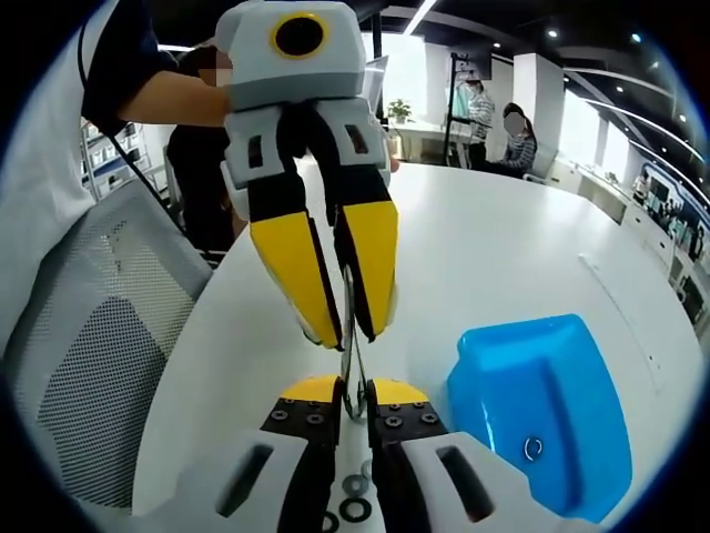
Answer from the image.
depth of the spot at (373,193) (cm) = 9
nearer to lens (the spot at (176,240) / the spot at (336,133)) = spot at (336,133)
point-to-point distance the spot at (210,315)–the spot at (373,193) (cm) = 21
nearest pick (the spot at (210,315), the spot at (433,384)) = spot at (433,384)
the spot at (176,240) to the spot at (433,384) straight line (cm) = 30
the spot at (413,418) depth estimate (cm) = 7
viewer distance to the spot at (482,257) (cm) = 27
